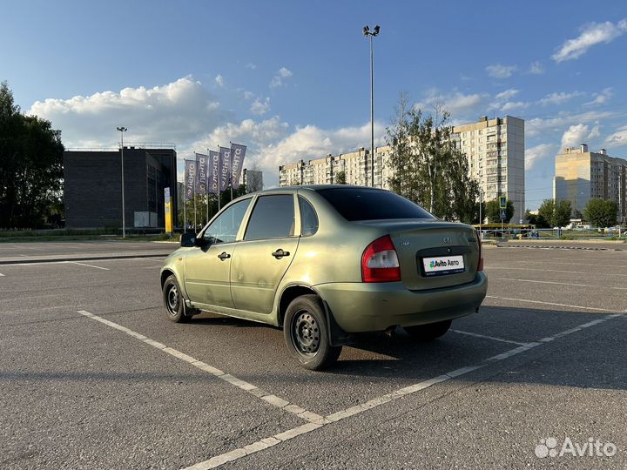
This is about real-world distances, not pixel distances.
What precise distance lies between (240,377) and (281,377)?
36cm

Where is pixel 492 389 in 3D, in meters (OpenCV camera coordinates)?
(1.40, 1.21, 3.66)

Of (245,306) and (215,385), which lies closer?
(215,385)

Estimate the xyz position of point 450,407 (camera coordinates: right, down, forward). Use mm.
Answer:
(973, 1226, 3314)

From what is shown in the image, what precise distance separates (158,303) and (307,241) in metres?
4.78

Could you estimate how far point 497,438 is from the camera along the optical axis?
9.30ft

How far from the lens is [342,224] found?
13.6ft

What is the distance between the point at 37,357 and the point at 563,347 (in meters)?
5.41

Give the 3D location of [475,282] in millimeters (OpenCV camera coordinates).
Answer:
(1589, 464, 4570)

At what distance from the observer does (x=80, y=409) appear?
338 centimetres

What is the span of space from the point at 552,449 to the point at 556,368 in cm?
164

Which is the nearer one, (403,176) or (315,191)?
(315,191)

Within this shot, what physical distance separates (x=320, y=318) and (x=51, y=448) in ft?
6.96

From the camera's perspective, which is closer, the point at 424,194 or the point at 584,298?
the point at 584,298

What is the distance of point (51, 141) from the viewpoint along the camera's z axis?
7412cm

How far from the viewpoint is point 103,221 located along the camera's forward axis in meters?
71.0

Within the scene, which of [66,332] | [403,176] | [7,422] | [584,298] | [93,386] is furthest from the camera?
[403,176]

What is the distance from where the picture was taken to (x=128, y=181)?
73.5m

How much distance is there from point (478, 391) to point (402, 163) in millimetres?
35178

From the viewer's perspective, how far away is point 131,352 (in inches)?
194

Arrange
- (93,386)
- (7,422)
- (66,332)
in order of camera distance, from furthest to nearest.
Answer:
(66,332) > (93,386) > (7,422)

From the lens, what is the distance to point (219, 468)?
252 centimetres

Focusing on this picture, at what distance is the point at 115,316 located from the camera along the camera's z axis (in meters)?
6.94
